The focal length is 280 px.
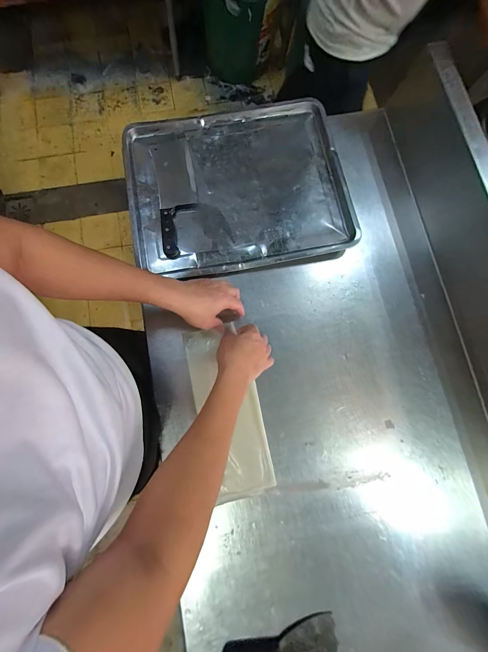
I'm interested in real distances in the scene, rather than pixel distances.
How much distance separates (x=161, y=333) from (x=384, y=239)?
0.558 meters

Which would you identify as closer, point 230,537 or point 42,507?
point 42,507

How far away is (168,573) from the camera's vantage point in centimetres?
27.6

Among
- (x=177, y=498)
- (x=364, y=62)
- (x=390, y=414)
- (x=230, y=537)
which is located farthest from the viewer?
(x=364, y=62)

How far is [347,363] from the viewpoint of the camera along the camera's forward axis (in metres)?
0.608

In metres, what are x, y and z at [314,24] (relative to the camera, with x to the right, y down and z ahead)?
(0.200, -0.862, 0.726)

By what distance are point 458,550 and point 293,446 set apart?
357 mm

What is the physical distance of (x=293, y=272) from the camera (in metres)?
0.620

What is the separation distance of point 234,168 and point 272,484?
673 millimetres

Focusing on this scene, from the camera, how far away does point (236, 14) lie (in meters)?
1.244

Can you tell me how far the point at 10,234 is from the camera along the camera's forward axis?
0.298 meters

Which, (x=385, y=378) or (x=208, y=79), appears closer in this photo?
(x=385, y=378)

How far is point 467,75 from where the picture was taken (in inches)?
50.56

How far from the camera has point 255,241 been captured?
60.4cm

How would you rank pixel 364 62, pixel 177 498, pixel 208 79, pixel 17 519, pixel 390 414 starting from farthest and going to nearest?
pixel 208 79 → pixel 364 62 → pixel 390 414 → pixel 177 498 → pixel 17 519

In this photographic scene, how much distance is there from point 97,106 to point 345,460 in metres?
2.138

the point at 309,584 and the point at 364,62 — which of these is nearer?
the point at 309,584

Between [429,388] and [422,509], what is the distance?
0.228 m

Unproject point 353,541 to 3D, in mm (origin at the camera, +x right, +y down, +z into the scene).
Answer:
(198, 392, 587)

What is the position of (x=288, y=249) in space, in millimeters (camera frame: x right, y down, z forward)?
(94, -175, 606)

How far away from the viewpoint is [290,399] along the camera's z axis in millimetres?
597

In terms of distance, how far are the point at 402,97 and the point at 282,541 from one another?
3.295 ft

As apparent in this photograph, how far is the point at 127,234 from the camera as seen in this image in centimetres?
143.0
